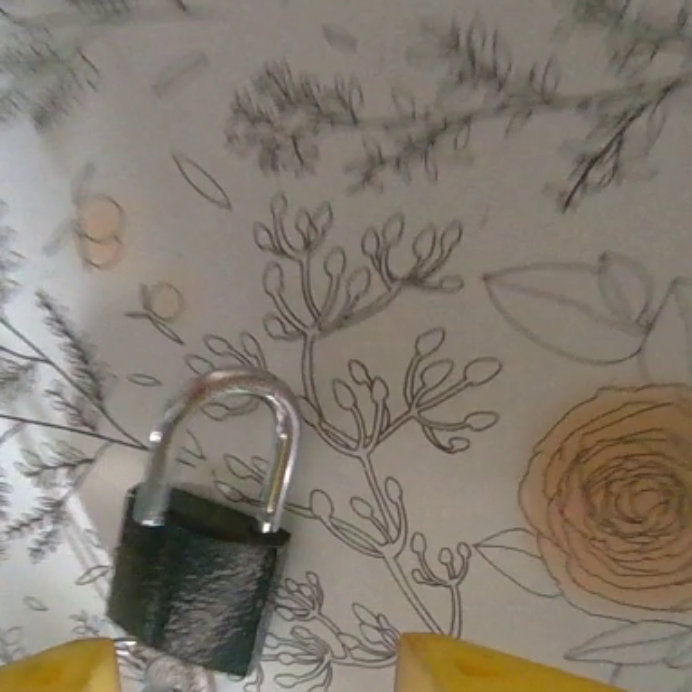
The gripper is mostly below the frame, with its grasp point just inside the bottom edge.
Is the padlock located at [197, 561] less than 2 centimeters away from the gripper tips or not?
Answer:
No.
